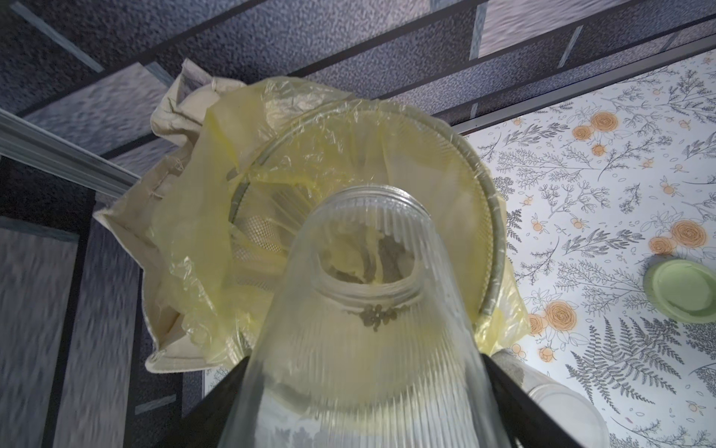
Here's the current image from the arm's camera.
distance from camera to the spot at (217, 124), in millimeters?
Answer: 191 millimeters
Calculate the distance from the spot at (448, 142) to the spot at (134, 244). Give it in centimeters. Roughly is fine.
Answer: 30 centimeters
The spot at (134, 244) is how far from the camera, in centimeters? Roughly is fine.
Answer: 24 centimeters
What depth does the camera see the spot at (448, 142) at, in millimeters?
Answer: 205 millimeters
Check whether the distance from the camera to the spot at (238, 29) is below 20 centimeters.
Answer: No
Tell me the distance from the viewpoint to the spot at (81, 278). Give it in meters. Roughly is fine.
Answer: 0.37 meters
